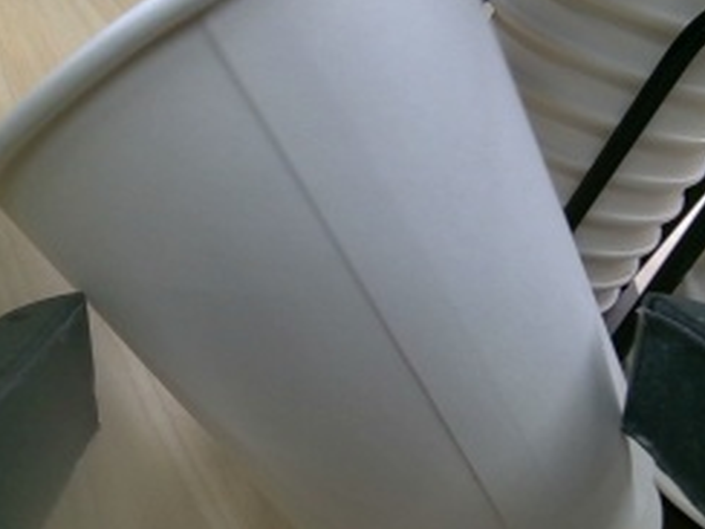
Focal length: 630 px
Q1. How far away does the spot at pixel column 498, row 307 sit from the point where this was shot?
[a] 41mm [b] 78mm
A1. [b] 78mm

Q2. What distance separates the cup at column 345, row 270 from the spot at pixel column 492, row 472?
[a] 23mm [b] 82mm [c] 35mm [d] 54mm
A2. [c] 35mm

Q3. For this image, determine the depth of the cup at column 345, row 270.
[a] 32mm [b] 69mm
A3. [b] 69mm

Q4. Distance between the spot at pixel column 498, row 307 and the spot at pixel column 319, row 114 please
[a] 174mm [b] 99mm [c] 57mm [d] 32mm
A4. [d] 32mm

Q5. Can you measure the spot at pixel column 119, row 429 to the spot at pixel column 619, row 299?
[a] 100mm [b] 169mm
A5. [b] 169mm

